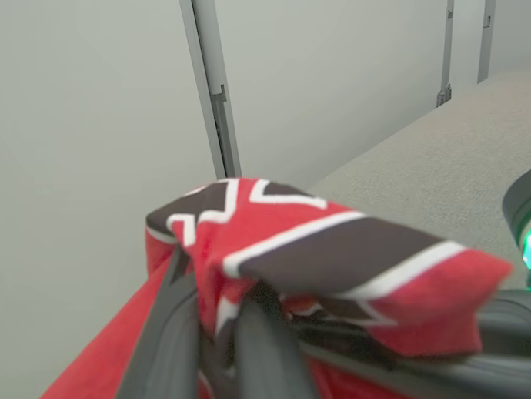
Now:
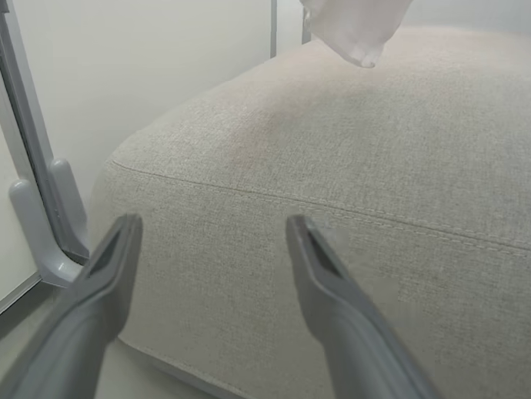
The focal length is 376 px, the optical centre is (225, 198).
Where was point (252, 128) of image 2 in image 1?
[388, 207]
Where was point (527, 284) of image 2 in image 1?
out of view
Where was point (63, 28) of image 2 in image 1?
[260, 102]
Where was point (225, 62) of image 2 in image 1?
[391, 100]
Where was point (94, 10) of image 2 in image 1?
[282, 85]
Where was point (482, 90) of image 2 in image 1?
out of view
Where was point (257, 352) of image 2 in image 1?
hidden
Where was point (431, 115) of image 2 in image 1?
out of view
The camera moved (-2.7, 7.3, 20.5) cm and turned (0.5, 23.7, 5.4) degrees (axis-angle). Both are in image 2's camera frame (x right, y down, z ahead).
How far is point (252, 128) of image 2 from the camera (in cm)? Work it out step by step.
In image 1: (388, 207)
Lens distortion: small
Without the rotation = (388, 207) rotated by (-0.5, -23.7, -5.4) degrees = (224, 202)
Shift in y = 202 − 128 = 74 px
Pixels from centre = 202 − 198 = 4 px
Depth = (focal length × move down − pixels from centre × move ahead) ÷ shift = (376 × 7.3 − 4 × 20.5) ÷ 74 = (2744.8 − 82) ÷ 74 = 2662.8 ÷ 74 = 36.0 cm
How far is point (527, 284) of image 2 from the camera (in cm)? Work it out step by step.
In image 1: out of view, so can't triangulate
Depth by eye ≈ 21.9 cm
